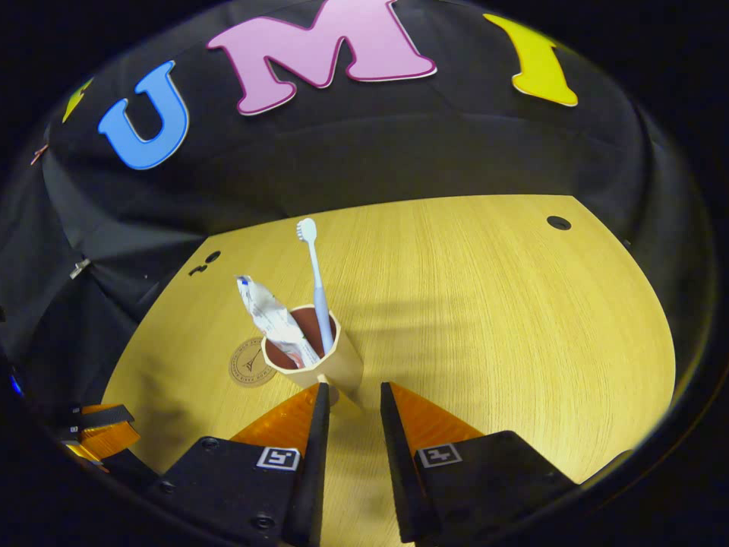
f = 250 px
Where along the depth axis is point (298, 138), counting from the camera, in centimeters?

38.8 cm

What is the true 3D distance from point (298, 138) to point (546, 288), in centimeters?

49.5 cm

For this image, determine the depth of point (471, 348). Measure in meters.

0.228 m

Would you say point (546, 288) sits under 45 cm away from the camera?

yes

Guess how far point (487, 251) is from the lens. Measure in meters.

0.337 m

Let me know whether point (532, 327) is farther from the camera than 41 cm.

no

